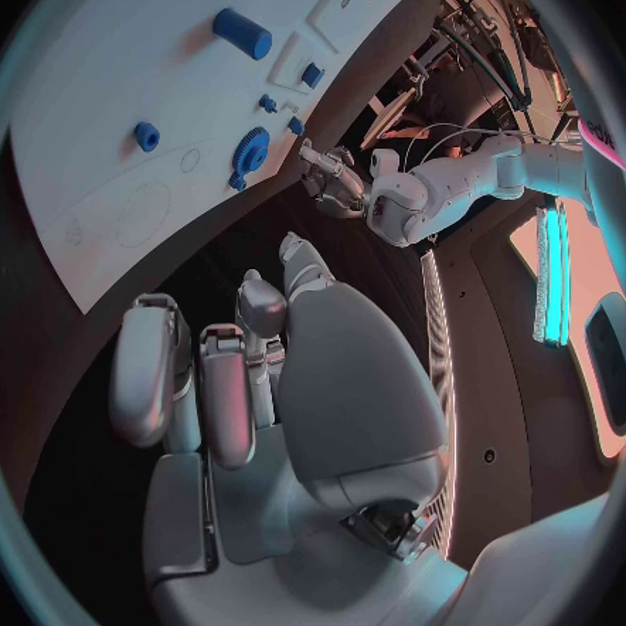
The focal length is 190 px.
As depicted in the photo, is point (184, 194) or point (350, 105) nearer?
point (184, 194)

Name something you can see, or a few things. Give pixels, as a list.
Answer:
- board (98, 128)

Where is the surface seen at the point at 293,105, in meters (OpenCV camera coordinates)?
(-0.024, -0.231, 0.205)

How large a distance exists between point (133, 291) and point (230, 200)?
0.198 metres

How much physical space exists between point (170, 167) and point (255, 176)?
0.202 metres

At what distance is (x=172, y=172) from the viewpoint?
130 millimetres

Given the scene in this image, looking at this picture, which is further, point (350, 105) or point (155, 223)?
point (350, 105)

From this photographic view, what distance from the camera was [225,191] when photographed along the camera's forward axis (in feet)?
0.820

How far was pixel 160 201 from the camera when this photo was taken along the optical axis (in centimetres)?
14.1

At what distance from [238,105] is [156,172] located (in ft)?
0.316

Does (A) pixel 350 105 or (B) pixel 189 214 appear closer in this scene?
(B) pixel 189 214

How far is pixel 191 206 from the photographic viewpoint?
0.199 meters

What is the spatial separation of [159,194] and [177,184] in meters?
0.023

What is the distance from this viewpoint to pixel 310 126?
13.01 inches

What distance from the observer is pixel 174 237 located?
0.712ft

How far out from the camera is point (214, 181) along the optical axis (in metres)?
0.206

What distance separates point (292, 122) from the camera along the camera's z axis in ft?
0.814

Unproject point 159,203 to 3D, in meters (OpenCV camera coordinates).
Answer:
(-0.153, -0.088, 0.141)
